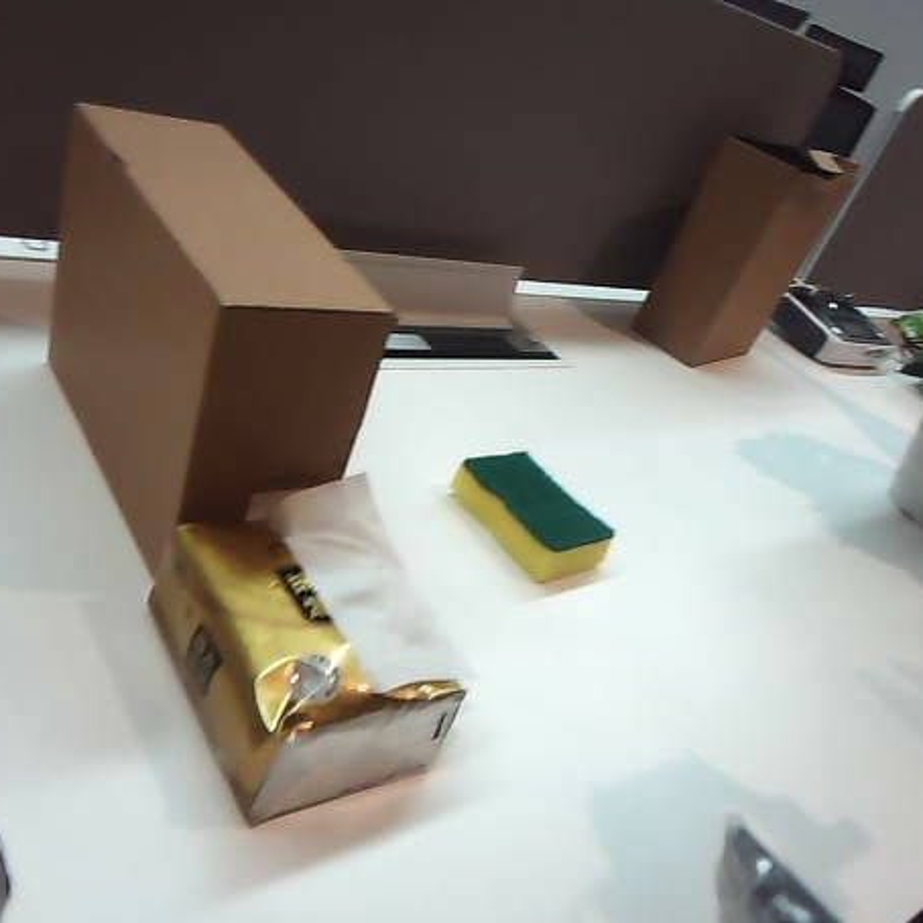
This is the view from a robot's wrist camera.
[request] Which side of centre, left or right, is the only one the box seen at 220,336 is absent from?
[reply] right
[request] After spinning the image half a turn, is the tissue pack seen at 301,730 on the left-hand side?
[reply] no
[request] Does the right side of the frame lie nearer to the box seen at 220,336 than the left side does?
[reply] no
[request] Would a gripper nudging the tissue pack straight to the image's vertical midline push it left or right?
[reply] right
